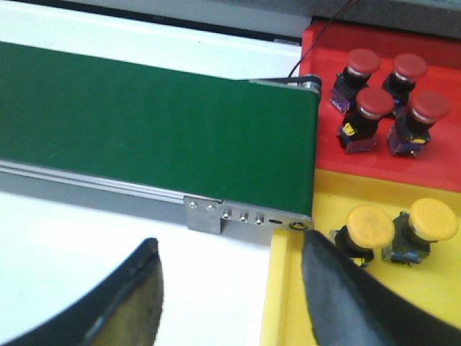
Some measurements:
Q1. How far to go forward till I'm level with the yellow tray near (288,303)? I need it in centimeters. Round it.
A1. About 16 cm.

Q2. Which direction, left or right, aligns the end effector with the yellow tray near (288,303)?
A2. Right.

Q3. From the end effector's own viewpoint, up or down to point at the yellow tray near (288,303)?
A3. Down.

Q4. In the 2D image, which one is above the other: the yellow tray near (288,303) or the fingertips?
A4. The fingertips.

